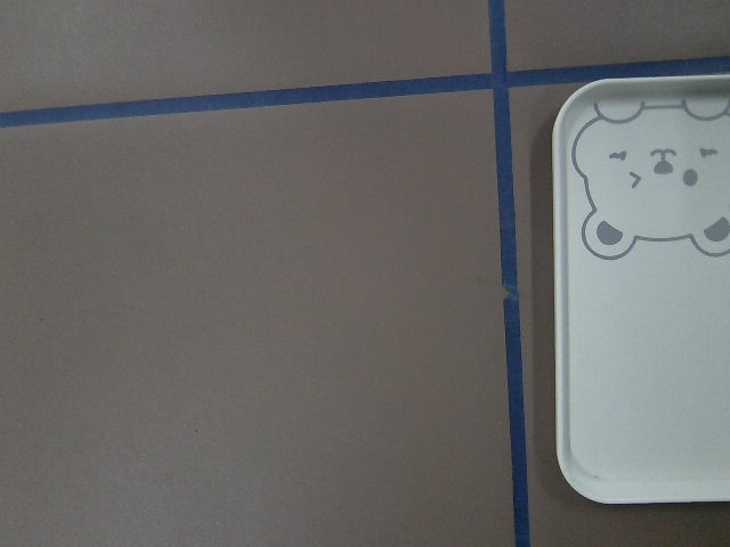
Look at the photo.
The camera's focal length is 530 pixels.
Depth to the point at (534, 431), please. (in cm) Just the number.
34.9

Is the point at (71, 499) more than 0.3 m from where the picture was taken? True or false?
True.

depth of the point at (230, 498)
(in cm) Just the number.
36.3

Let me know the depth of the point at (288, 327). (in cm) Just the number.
35.5

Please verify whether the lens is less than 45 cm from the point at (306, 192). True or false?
True.

